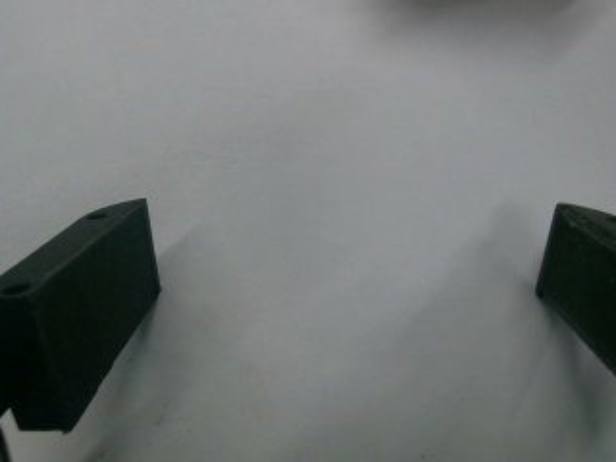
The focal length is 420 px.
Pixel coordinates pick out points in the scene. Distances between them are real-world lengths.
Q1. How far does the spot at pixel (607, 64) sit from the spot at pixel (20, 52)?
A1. 7.5 inches

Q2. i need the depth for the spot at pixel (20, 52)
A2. 5.3 inches

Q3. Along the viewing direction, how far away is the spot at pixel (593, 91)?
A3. 5.1 inches

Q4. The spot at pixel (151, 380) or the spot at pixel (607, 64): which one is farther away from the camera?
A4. The spot at pixel (607, 64)

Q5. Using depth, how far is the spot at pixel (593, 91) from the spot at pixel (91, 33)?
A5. 6.4 inches

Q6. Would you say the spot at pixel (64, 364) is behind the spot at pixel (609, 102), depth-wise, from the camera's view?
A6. No

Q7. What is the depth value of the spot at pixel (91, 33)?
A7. 5.4 inches

